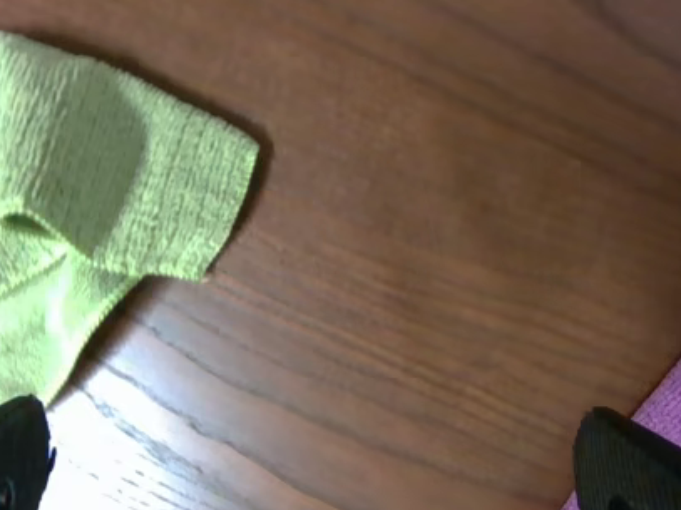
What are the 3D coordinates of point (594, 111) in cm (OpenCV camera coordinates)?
(10.0, -5.7, 22.0)

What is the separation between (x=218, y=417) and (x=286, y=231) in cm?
8.6

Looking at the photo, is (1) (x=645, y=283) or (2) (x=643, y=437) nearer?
(2) (x=643, y=437)

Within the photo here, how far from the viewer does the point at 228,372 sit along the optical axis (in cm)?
23.2

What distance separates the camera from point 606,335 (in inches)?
8.75

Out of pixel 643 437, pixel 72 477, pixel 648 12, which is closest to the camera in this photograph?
pixel 643 437

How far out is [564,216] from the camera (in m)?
0.222

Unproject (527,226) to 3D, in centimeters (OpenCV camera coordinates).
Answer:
(7.5, -1.2, 22.3)

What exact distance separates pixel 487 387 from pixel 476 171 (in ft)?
0.289

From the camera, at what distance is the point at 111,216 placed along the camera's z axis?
20.6 centimetres

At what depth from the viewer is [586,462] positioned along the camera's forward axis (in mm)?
96

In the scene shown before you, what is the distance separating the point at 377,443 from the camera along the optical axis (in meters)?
0.229

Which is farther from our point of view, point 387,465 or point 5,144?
point 387,465

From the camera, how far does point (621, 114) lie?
0.719ft

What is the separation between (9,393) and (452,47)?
24.1cm

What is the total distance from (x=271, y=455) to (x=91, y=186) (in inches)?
5.28

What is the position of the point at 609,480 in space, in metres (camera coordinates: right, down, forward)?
(0.043, 0.036, 0.089)

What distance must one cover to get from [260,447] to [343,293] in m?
0.076

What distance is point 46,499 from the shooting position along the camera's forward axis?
239mm

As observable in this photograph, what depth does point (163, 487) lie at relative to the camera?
23.6 centimetres

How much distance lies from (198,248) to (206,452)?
0.297 feet

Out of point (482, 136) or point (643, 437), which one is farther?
point (482, 136)

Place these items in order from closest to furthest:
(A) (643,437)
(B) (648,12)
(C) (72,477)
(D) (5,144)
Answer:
(A) (643,437) → (D) (5,144) → (B) (648,12) → (C) (72,477)
